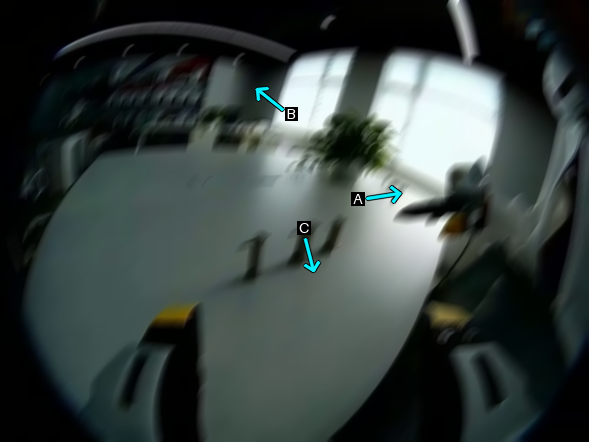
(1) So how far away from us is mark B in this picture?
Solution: 429.5 cm or so.
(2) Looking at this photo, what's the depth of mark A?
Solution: I'd say 104.8 cm.
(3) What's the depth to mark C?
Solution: Roughly 29.8 cm from the viewpoint.
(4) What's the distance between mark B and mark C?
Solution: About 569.1 cm apart.
